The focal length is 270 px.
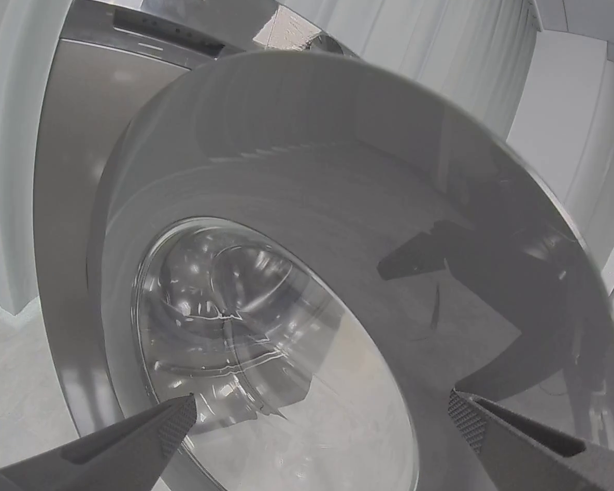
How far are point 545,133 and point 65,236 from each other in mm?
3029

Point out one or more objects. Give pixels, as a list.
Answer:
- door [318, 280]

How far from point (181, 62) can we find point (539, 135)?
2846 millimetres

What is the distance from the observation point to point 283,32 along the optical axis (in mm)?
280

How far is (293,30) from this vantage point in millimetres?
286

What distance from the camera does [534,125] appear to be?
186.3cm

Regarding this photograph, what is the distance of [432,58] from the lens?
1122 millimetres

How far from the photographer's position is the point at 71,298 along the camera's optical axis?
0.889 feet

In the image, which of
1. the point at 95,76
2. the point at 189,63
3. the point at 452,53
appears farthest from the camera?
the point at 452,53

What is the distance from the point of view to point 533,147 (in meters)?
1.886

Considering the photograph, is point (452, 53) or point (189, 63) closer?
point (189, 63)

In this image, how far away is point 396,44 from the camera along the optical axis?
0.973m

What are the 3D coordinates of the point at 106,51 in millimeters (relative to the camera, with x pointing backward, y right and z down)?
(-195, -197, -194)

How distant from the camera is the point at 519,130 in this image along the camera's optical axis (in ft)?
6.450

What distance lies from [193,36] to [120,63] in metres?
0.079

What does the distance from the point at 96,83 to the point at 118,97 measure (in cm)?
2.7

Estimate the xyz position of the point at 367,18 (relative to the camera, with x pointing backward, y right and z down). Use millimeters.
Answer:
(-846, 225, -880)
